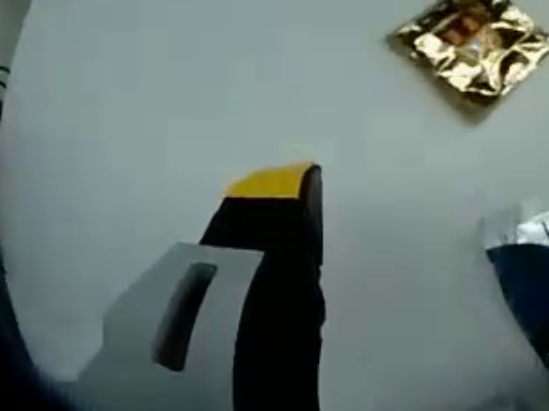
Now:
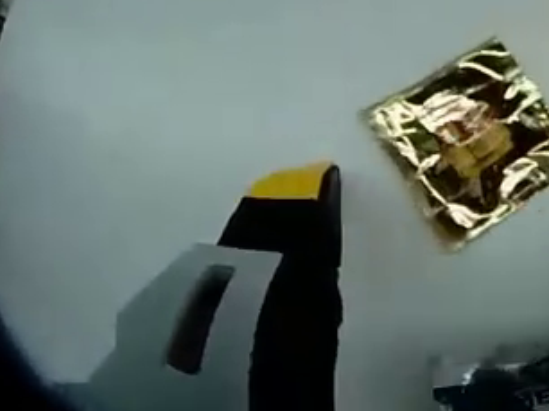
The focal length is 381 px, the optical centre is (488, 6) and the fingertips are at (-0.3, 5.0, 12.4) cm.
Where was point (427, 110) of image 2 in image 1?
[435, 25]
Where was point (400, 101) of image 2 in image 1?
[413, 25]
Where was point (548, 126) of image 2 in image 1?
[525, 26]
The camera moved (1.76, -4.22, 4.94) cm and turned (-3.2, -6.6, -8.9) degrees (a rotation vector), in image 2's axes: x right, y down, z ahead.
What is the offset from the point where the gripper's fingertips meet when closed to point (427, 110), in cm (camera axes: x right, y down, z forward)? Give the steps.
In image 1: (435, 25)
Lens distortion: small
Corrected for the turn = (435, 25) rotated by (3.2, 6.6, 8.9) degrees = (478, -1)
Disparity in y = -1 - 110 = -111 px
Pixels from centre = -1 - 6 = -7 px
Depth = (focal length · move down - pixels from centre · move ahead) / disparity = (381 · (-4.22) - (-7) · 4.94) / (-111) = (-1607.82 - (-34.58)) / (-111) = -1573.24 / (-111) = 14.2 cm
Right of the camera = (x - centre x) · depth / focal length = (427 - 488) · 14.2 / 381 = -2.3 cm
Down from the camera = (y - centre y) · depth / focal length = (110 - 6) · 14.2 / 381 = 3.9 cm
From the fingertips = (right, down, depth) - fingertips = (-2.3, 3.9, 14.2) - (-0.3, 5.0, 12.4) = (-2.0, -1.1, 1.8) cm
Would closing now pinch that exact spot? no
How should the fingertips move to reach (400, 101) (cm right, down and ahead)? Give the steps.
In image 1: (413, 25)
Lens distortion: small
Corrected for the turn = (413, 25) rotated by (3.2, 6.6, 8.9) degrees = (457, -5)
Disparity in y = -5 - 101 = -106 px
Pixels from centre = -5 - 6 = -11 px
Depth = (focal length · move down - pixels from centre · move ahead) / disparity = (381 · (-4.22) - (-11) · 4.94) / (-106) = (-1607.82 - (-54.34)) / (-106) = -1553.48 / (-106) = 14.7 cm
Right of the camera ≈ -3.5 cm
Down from the camera ≈ 3.8 cm
From the fingertips = (right, down, depth) - fingertips = (-3.5, 3.8, 14.7) - (-0.3, 5.0, 12.4) = (-3.2, -1.2, 2.3) cm
Would closing now pinch that exact spot? no
